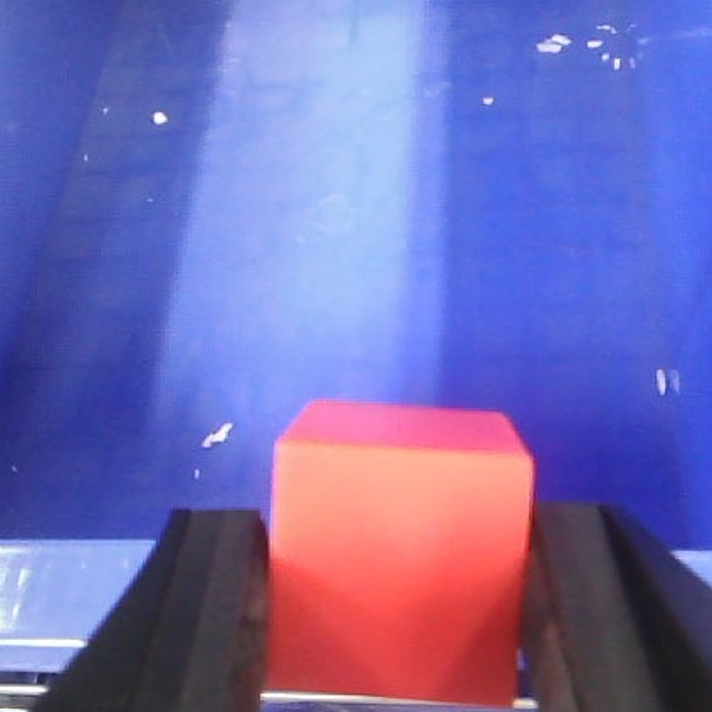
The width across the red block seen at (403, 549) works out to 3.1 cm.
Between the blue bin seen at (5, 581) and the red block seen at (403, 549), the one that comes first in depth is the red block.
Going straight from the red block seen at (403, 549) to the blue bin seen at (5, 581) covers 12.0 cm.
